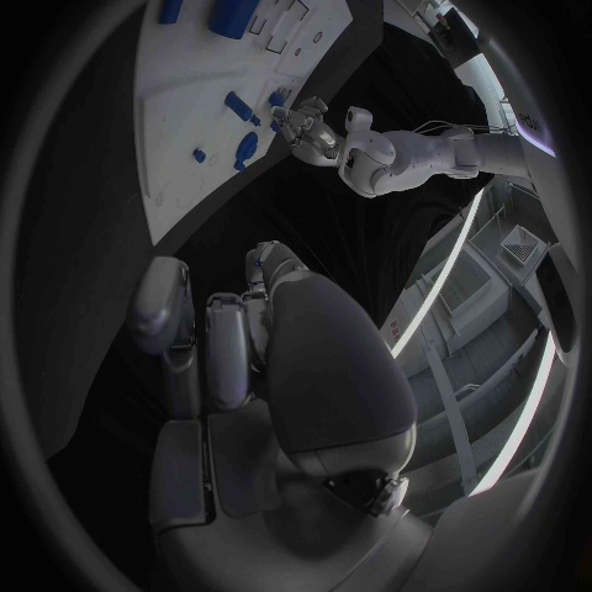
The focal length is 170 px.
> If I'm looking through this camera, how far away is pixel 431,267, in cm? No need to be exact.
Depth: 209 centimetres.
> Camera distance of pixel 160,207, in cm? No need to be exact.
The depth is 19 centimetres.
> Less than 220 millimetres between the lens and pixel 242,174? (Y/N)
N
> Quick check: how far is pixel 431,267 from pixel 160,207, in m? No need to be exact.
That's roughly 3.10 metres.
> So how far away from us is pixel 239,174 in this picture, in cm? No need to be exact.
Close to 40 centimetres.
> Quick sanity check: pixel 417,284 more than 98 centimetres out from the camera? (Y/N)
Y
